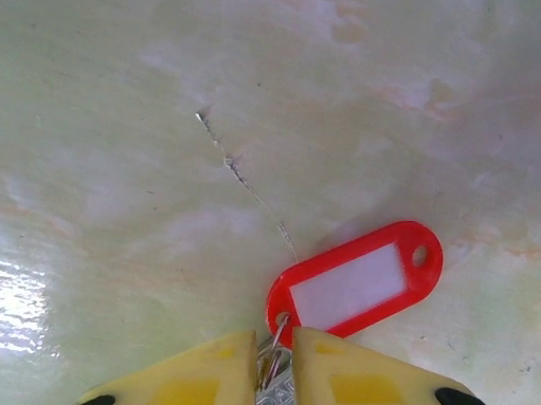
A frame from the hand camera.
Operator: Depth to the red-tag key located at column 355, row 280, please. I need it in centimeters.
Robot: roughly 10.2 cm
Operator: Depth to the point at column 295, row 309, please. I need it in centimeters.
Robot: roughly 9.9 cm
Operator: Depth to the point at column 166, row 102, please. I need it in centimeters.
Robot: roughly 8.5 cm
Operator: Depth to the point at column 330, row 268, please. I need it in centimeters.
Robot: roughly 10.0 cm
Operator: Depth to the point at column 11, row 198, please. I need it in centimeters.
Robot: roughly 8.1 cm
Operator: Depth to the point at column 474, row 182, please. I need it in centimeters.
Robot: roughly 10.9 cm
